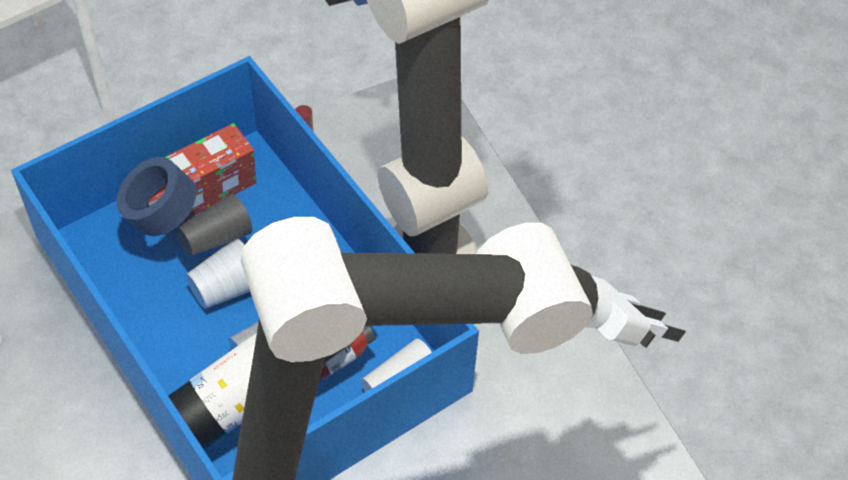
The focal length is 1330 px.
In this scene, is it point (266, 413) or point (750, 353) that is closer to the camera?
point (266, 413)

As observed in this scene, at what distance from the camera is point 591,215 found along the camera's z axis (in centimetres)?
320.9

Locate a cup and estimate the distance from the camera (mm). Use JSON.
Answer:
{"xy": [215, 226], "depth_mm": 1934}

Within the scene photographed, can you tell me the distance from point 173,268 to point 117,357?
0.605 feet

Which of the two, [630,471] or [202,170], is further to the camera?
[202,170]

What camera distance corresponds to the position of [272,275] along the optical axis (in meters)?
1.18

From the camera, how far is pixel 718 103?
3.42 m

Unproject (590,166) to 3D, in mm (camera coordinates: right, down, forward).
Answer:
(412, -182, 3295)

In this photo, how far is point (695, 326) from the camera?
3036 millimetres

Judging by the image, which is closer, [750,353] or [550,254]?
[550,254]

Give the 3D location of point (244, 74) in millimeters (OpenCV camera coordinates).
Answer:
(-279, -257, 2070)

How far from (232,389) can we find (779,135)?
79.97 inches

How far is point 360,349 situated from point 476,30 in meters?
1.84

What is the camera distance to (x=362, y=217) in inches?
76.49

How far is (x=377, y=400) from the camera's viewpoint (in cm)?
174.6

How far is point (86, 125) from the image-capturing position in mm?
3335

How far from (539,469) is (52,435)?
685 mm

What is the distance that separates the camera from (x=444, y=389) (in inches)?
73.05
